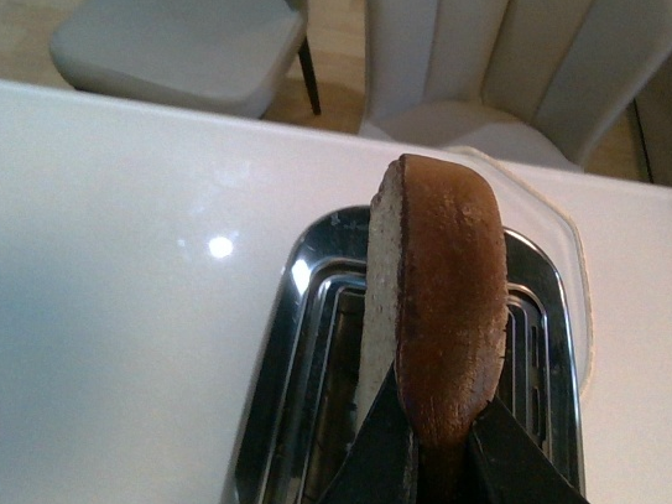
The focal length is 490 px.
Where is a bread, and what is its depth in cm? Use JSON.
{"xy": [435, 300], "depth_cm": 8.1}
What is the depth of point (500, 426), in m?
0.07
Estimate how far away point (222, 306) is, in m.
0.45
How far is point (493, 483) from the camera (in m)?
0.07
